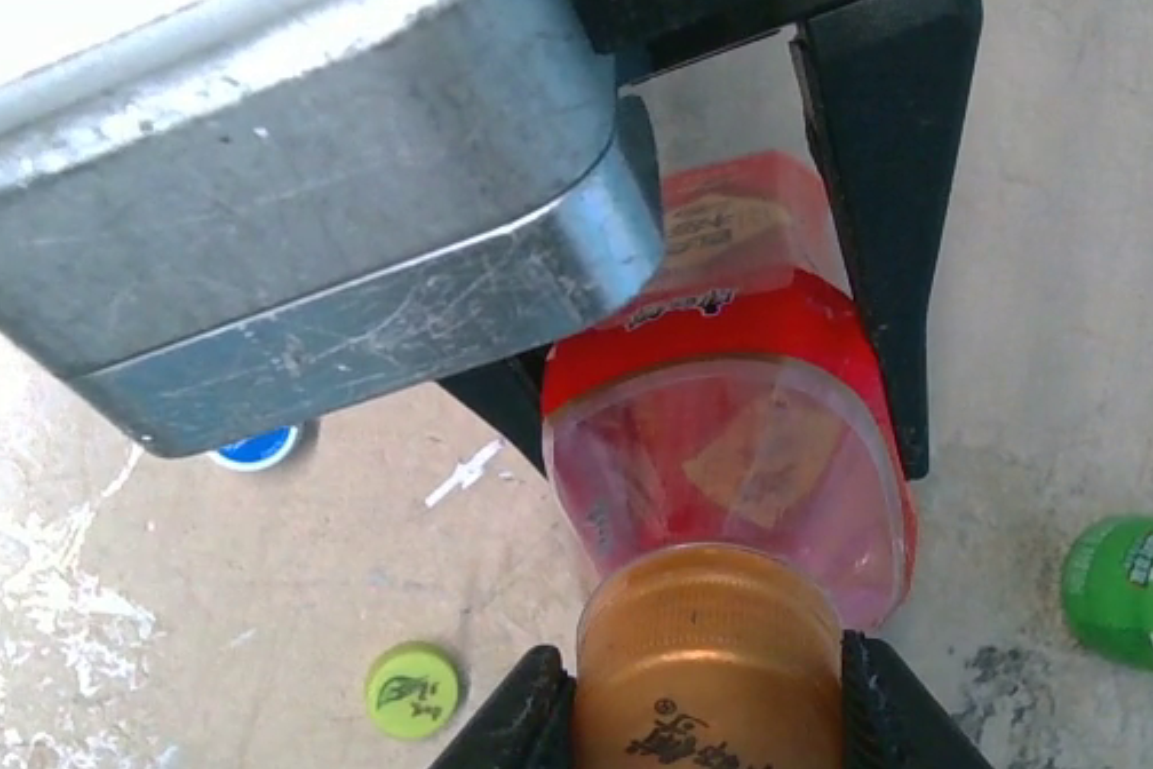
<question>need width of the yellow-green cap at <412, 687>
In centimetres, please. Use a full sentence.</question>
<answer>The physical width of the yellow-green cap at <412, 687> comes out to 2.9 centimetres.</answer>
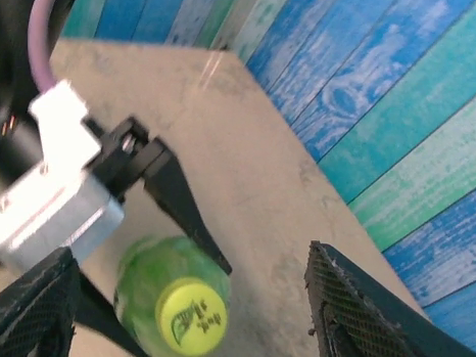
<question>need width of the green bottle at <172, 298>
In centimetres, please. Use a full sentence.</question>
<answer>The physical width of the green bottle at <172, 298> comes out to 5.5 centimetres.</answer>
